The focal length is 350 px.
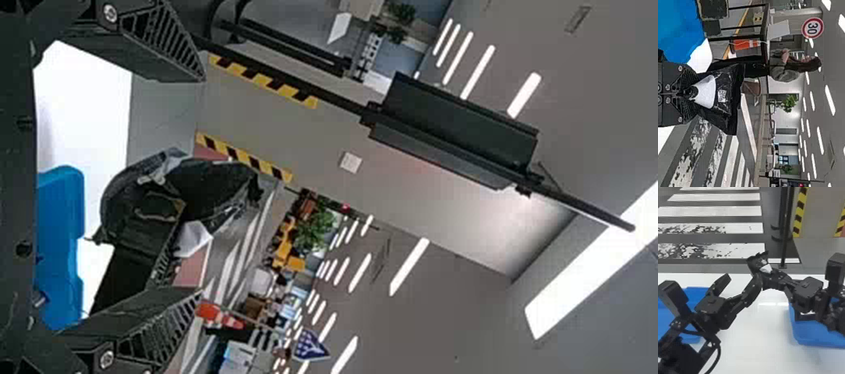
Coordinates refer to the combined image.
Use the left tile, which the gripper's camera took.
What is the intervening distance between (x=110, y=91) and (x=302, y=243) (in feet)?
31.917

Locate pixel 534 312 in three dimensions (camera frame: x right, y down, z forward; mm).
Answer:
(1324, 813, 2242)

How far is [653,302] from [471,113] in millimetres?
1212

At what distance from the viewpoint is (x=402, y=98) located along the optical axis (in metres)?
1.539

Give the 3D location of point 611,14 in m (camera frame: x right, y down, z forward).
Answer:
(2.349, -1.436, 2.863)

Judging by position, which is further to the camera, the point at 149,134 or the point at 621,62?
the point at 621,62

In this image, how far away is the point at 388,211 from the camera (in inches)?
97.76

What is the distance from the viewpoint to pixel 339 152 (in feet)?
7.746

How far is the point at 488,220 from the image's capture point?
7.782ft

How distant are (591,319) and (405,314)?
2.602 metres

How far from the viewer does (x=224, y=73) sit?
7.391ft

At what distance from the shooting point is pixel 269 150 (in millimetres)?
2456

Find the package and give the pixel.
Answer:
(218, 187)

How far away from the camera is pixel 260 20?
2805 millimetres

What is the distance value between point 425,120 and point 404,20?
33.972ft

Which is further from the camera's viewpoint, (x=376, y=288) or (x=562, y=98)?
(x=376, y=288)

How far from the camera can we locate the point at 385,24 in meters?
10.705

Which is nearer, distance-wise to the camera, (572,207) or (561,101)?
(572,207)
